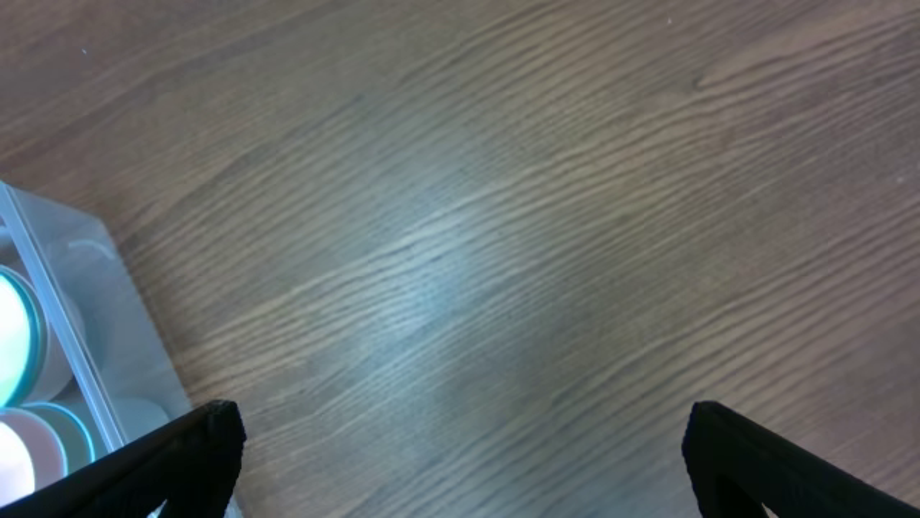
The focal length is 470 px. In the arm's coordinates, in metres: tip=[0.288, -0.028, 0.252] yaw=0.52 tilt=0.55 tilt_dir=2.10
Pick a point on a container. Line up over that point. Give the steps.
Container: pixel (65, 311)
Spot straight below the gripper: (459, 343)
Gap right in the picture ≈ -0.232 m
Gap up in the picture ≈ 0.021 m
Picture right, in the arm's axes = (cos(yaw), sin(yaw)) = (cos(0.52), sin(0.52)) = (0.868, 0.497)
Picture up, in the arm's axes = (-sin(yaw), cos(yaw)) = (-0.497, 0.868)
Move = gap right × picture right + gap up × picture up = -0.232 × (0.868, 0.497) + 0.021 × (-0.497, 0.868) = (-0.212, -0.097) m
New position = tip + move = (0.288, -0.028) + (-0.212, -0.097) = (0.076, -0.125) m
Length of the move = √((-0.212)² + (-0.097)²) = 0.233 m
Lined up before the move (within 0.02 m)? 0.233 ≥ 0.02, so no
